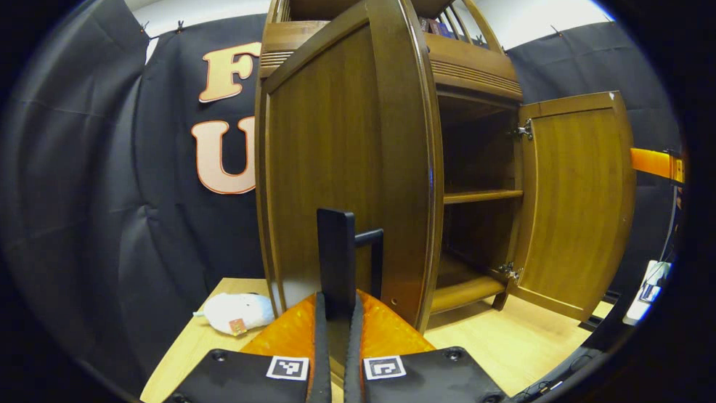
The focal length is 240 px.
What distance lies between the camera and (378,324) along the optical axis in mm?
102

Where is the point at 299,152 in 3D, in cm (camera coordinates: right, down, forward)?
(-7.0, -6.8, 26.8)

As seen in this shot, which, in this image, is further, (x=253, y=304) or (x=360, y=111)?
(x=253, y=304)

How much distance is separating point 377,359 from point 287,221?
26.5 cm

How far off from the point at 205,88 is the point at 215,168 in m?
0.393

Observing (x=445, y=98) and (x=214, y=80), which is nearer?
(x=445, y=98)

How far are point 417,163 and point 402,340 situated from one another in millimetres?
114

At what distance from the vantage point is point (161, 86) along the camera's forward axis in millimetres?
620

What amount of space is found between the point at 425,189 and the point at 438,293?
0.513 meters

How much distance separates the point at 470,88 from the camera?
371mm

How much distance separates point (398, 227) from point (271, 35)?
418mm

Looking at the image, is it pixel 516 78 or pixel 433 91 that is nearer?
pixel 433 91

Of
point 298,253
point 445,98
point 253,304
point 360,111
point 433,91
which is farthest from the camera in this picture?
point 253,304

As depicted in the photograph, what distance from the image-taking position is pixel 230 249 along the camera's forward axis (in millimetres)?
841

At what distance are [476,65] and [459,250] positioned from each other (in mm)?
651

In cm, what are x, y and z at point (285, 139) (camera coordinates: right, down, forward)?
(-9.7, -9.5, 29.2)

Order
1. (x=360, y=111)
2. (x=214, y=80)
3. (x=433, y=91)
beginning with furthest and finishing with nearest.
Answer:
(x=214, y=80) → (x=360, y=111) → (x=433, y=91)

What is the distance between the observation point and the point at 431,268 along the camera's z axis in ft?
0.473

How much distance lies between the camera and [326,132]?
0.727 ft

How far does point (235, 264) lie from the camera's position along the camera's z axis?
86.0 cm

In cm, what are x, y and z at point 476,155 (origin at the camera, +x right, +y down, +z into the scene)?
(35.5, -15.1, 61.8)

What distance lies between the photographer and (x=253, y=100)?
0.747 metres

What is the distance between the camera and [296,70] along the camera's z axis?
249 millimetres
